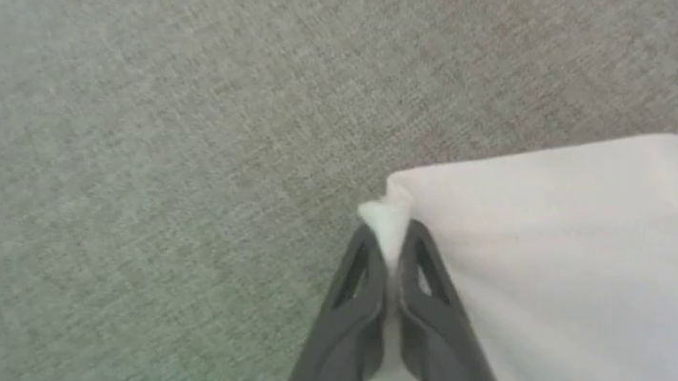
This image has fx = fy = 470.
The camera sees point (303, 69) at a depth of 4 inches.
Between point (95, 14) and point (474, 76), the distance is 4 inches.
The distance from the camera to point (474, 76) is 4 inches.
